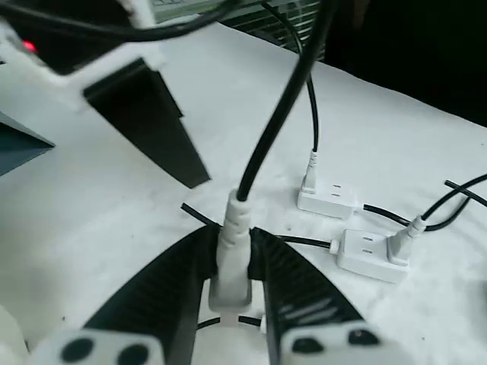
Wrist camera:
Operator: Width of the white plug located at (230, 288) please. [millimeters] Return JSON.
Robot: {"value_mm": 12}
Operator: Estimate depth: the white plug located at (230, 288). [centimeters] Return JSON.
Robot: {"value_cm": 12.6}
